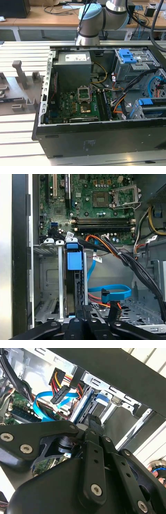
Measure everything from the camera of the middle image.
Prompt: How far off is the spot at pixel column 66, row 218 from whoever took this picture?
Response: 34.7 cm.

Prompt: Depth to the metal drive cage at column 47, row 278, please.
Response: 34.7 cm.

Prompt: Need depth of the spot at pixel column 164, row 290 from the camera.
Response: 21.0 cm.

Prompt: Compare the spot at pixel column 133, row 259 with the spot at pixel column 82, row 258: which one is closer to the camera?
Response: The spot at pixel column 82, row 258.

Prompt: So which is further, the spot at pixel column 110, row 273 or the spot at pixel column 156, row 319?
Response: The spot at pixel column 110, row 273.

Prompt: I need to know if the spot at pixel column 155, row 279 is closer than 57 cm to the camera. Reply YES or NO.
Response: YES.

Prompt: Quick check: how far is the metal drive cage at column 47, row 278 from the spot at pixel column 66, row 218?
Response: 15.9 cm.

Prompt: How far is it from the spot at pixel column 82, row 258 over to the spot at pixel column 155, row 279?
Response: 24.6 cm.

